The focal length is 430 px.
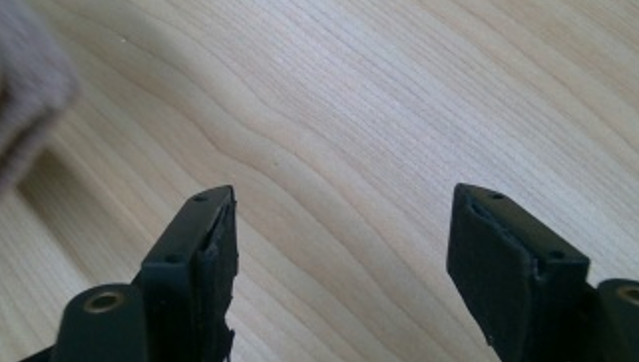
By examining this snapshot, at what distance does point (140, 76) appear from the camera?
0.610 feet

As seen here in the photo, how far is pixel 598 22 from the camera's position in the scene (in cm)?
18.7

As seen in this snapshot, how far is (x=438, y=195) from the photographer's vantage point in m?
0.170

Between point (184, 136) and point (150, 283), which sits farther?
point (184, 136)

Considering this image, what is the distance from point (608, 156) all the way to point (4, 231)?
0.795 ft

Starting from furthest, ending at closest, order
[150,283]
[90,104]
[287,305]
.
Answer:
[90,104]
[287,305]
[150,283]

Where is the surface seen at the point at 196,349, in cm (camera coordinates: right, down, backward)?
(-2.0, 2.8, -7.0)

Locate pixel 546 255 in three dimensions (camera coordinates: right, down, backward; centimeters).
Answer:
(3.6, 1.2, -6.9)

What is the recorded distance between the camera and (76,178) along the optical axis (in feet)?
0.572

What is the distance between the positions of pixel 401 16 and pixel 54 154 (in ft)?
0.522

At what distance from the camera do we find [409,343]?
0.513 ft

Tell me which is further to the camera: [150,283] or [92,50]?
[92,50]

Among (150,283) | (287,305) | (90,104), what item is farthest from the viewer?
(90,104)

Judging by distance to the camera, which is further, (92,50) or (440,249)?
(92,50)

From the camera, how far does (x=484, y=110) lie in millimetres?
179

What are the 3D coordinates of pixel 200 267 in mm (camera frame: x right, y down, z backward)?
(-20, 15, -72)

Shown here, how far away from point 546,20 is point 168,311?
0.193m

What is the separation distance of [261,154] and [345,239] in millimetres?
48

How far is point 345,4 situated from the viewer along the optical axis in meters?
0.193

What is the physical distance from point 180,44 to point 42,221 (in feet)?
0.307

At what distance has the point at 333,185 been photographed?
0.172 metres

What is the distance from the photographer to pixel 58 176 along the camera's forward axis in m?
0.175
